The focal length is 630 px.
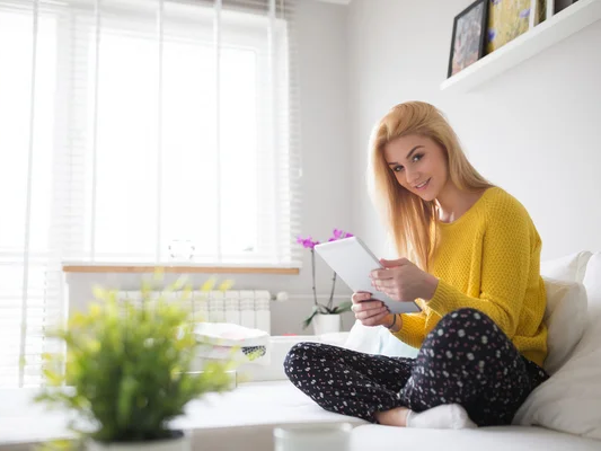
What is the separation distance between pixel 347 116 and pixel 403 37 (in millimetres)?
722

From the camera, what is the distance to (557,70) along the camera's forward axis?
2135mm

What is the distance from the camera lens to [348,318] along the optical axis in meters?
3.57

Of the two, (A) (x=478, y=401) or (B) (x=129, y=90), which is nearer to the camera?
(A) (x=478, y=401)

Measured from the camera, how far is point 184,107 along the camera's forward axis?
348cm

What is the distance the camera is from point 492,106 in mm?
2487

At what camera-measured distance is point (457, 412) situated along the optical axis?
4.10ft

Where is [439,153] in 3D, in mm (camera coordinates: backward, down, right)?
(-1707, -195, 378)

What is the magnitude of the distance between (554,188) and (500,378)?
111 cm

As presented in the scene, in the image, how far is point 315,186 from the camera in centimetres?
368

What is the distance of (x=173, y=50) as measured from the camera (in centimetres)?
351

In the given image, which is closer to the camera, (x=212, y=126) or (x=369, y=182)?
(x=369, y=182)

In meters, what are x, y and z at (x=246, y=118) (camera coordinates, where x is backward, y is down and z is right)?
(-3.61, -0.61, -0.31)

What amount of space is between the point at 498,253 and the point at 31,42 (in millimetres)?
2788

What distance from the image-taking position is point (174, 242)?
333cm

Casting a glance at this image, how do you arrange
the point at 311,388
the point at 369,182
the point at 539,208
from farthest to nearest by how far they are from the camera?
the point at 539,208
the point at 369,182
the point at 311,388

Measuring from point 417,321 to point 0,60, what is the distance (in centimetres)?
261

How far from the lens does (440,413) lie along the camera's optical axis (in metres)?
1.27

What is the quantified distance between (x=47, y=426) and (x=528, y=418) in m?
1.03

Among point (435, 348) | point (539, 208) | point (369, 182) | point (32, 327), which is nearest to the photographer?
point (435, 348)

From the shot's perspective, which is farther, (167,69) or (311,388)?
(167,69)

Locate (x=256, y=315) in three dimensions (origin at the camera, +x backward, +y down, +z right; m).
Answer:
(-3.29, 0.47, -0.23)

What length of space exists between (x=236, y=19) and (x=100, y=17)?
752mm
